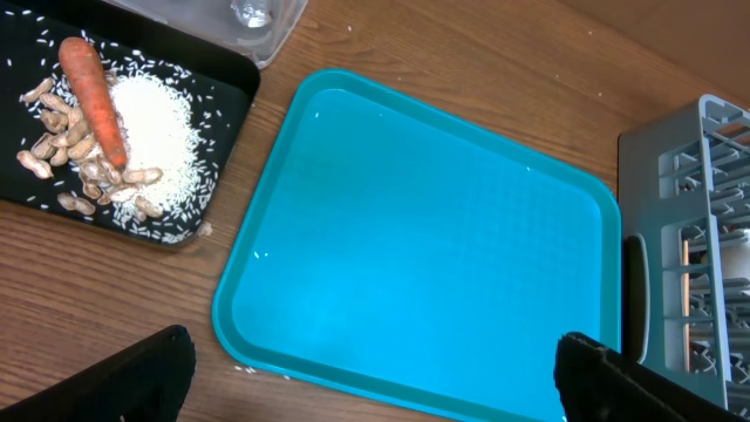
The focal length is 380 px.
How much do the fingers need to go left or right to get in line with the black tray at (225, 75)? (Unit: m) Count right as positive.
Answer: -0.146
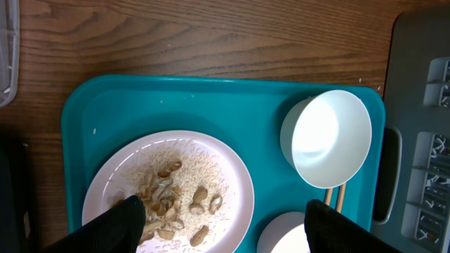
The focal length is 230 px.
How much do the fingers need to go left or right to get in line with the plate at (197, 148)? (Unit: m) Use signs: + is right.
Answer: -0.031
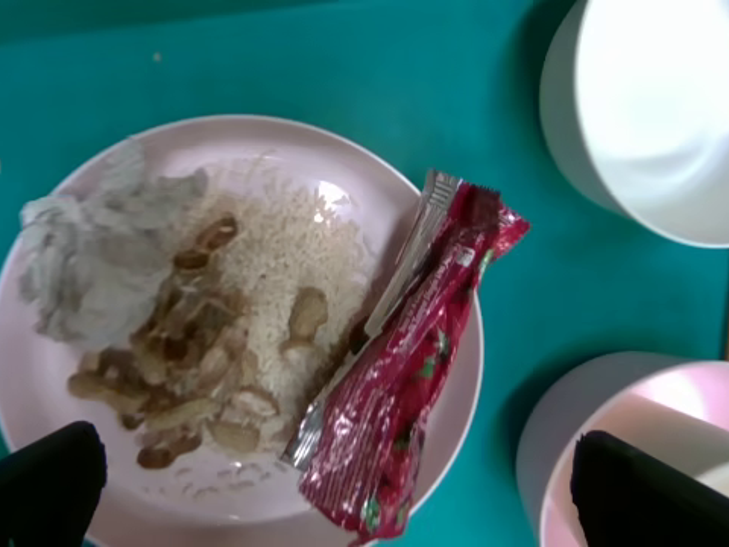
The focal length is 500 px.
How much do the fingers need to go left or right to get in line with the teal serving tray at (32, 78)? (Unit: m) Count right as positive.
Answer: -0.114
